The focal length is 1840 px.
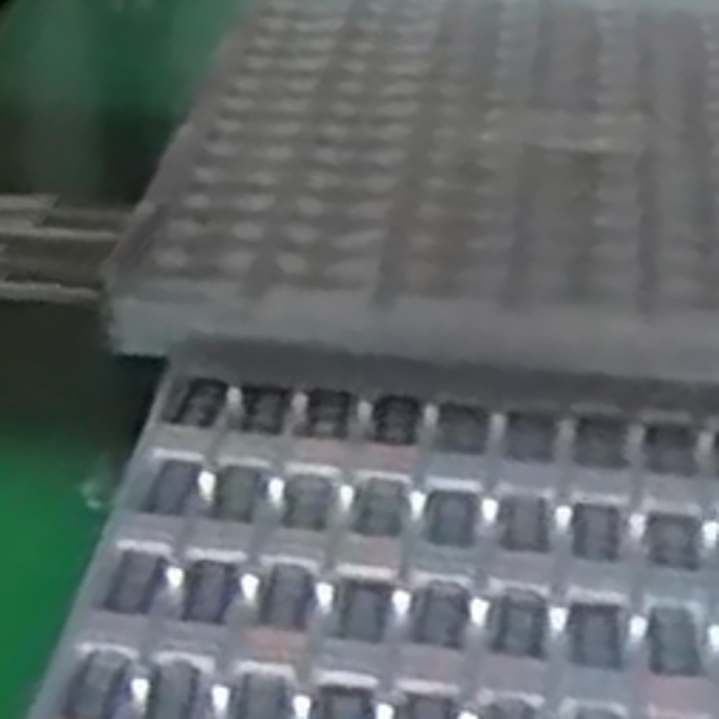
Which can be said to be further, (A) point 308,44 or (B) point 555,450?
(A) point 308,44

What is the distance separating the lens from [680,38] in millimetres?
1026

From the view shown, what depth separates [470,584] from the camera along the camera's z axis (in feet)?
2.223

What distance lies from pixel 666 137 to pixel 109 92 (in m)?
0.488

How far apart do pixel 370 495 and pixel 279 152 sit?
0.245 meters

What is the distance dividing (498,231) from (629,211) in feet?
0.207

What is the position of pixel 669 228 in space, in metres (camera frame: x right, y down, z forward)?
(0.138, -0.058, 0.821)

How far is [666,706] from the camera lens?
2.067ft

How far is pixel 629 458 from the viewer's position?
74.2 cm

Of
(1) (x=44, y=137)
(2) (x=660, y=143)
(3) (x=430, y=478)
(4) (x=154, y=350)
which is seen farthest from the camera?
(1) (x=44, y=137)

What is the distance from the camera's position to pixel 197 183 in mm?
879

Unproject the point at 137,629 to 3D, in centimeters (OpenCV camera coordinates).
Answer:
(-7.8, 9.4, 65.3)

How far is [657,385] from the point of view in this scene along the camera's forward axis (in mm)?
769

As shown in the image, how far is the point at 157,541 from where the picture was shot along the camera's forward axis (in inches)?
27.27

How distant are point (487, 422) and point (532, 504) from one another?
0.052 m

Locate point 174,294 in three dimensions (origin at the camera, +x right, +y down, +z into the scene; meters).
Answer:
(-0.083, -0.029, 0.823)

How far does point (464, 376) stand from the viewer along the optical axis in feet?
2.542

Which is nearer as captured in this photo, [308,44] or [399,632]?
[399,632]

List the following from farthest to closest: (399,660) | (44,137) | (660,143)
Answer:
1. (44,137)
2. (660,143)
3. (399,660)

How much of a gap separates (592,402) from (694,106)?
0.247 metres

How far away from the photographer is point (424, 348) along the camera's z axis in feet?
2.557

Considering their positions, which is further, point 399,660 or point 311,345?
point 311,345

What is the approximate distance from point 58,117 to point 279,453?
1.838ft
